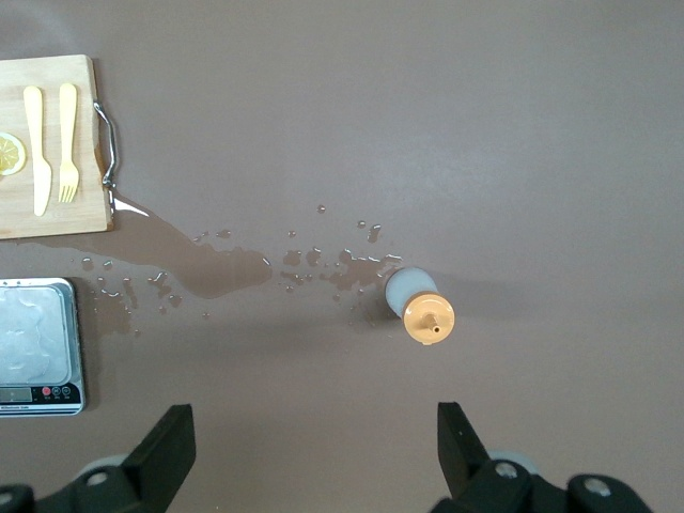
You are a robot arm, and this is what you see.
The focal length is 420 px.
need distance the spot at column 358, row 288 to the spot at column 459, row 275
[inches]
It comes to 5.6 inches.
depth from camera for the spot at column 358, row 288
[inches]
Roughly 23.3 inches.
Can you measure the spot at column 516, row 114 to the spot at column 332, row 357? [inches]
Just about 16.7 inches.
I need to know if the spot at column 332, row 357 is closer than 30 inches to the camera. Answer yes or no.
Yes.
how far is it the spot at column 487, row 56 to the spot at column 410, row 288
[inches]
approx 13.2 inches
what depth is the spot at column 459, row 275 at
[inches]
The camera is 23.0 inches from the spot at column 459, row 275.
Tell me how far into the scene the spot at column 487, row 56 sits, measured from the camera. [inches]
Estimated at 21.8 inches.
